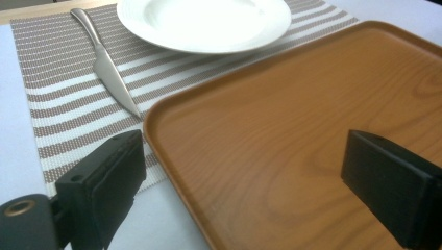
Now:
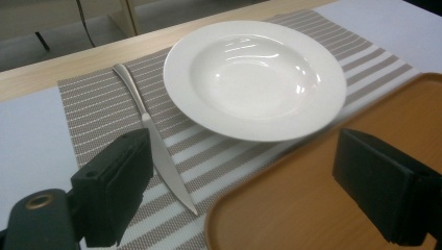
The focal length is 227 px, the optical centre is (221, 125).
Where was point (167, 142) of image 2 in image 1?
[119, 67]
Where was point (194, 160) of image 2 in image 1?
[144, 81]
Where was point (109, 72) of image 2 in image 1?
[67, 16]
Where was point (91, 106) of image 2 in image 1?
[44, 41]
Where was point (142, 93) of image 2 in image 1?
[99, 32]
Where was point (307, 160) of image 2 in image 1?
[253, 80]
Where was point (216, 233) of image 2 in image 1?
[158, 131]
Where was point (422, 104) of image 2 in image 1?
[365, 44]
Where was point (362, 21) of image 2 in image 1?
out of view
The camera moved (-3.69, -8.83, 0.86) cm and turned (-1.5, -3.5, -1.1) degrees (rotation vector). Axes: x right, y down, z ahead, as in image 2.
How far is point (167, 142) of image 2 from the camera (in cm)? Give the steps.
Same point in image 1: (119, 67)
Lens distortion: small
Corrected for the turn = (119, 67) rotated by (1.5, 3.5, 1.1) degrees = (136, 60)
Parallax in y = 60 − 142 = -82 px
Pixels from centre = 60 − 125 = -65 px
Depth = (focal length × move down − pixels from centre × move ahead) ÷ parallax = (227 × (-8.83) − (-65) × 0.86) ÷ (-82) = (-2004.41 − (-55.9)) ÷ (-82) = -1948.51 ÷ (-82) = 23.8 cm
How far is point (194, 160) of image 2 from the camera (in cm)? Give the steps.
Same point in image 1: (144, 81)
Lens distortion: small
Corrected for the turn = (144, 81) rotated by (1.5, 3.5, 1.1) degrees = (160, 74)
Parallax in y = 74 − 160 = -86 px
Pixels from centre = 74 − 125 = -51 px
Depth = (focal length × move down − pixels from centre × move ahead) ÷ parallax = (227 × (-8.83) − (-51) × 0.86) ÷ (-86) = (-2004.41 − (-43.86)) ÷ (-86) = -1960.55 ÷ (-86) = 22.8 cm
